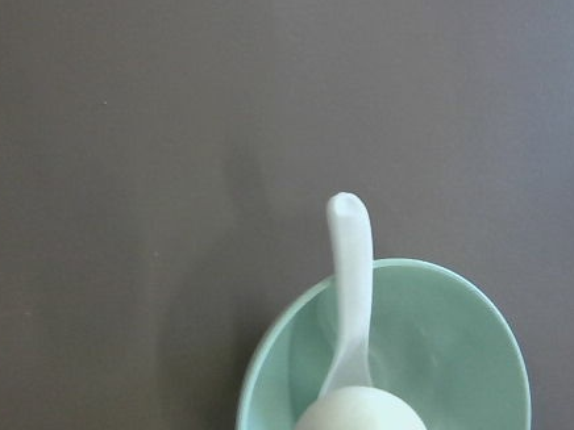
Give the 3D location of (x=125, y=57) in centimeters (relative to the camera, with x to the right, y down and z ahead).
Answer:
(-7.6, -7.5, 29.1)

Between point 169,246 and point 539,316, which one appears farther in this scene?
point 539,316

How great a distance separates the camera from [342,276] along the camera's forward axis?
25.1 cm

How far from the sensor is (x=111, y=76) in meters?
0.289

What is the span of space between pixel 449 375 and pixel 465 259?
0.230ft

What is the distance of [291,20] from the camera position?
31.7 cm

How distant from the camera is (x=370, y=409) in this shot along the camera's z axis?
164mm

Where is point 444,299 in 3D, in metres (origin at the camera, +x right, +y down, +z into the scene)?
(0.072, 0.039, 0.281)

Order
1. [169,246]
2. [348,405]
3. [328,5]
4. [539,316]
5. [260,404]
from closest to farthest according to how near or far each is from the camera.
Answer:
[348,405] < [260,404] < [169,246] < [328,5] < [539,316]

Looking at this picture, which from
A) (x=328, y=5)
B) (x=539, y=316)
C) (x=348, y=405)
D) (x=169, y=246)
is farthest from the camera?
(x=539, y=316)

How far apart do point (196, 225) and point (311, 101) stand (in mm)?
87

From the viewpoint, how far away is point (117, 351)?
0.283 m

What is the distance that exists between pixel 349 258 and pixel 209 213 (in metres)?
0.083

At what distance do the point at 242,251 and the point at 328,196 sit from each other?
0.053 meters

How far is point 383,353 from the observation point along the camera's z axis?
0.303 metres

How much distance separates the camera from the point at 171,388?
28.9 centimetres

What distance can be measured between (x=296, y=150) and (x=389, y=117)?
0.057m

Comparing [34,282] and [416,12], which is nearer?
[34,282]

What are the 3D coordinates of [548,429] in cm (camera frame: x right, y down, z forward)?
(14.7, 12.1, 34.5)

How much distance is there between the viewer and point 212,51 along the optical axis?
11.96 inches

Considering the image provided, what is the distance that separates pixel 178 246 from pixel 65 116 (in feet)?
0.258

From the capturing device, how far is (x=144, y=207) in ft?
0.951
